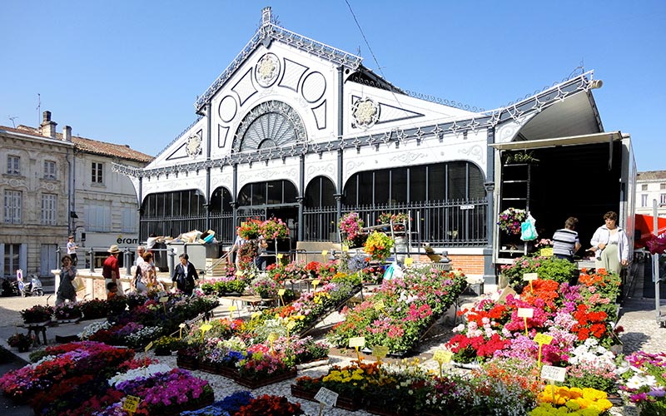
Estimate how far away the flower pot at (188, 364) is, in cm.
781.6
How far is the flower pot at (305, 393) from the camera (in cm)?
611.1
